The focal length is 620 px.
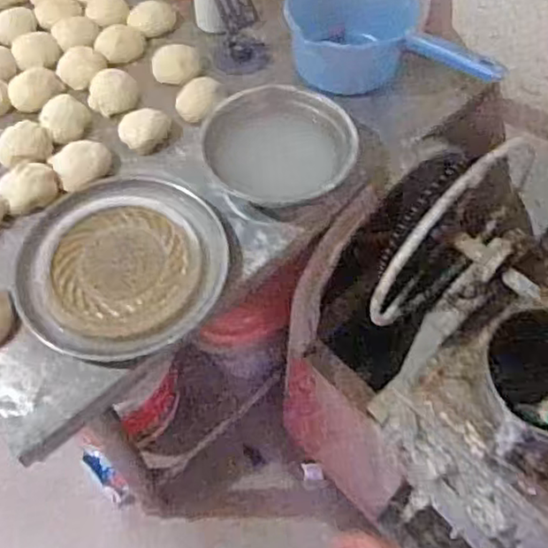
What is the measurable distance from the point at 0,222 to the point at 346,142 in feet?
1.44

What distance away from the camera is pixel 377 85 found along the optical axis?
0.87m

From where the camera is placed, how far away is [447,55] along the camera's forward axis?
773mm

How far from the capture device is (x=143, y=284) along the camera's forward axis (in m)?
0.70

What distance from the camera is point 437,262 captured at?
2.771 feet

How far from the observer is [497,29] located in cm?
85.5

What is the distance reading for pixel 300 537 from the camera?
1.33m

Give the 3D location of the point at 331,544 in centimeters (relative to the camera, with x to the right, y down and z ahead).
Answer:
(10.2, 50.3, 131.3)

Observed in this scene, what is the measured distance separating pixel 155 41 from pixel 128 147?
0.722 ft

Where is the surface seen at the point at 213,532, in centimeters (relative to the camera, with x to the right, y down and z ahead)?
(-12.9, 49.7, 133.6)

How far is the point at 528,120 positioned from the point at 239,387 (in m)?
0.73

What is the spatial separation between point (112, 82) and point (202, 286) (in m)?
0.37

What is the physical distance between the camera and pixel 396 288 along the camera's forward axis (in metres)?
0.83

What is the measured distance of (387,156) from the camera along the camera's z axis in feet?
2.69

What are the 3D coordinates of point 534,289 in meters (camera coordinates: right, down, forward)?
(0.313, 0.009, 0.790)

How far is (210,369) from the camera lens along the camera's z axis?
122.6cm
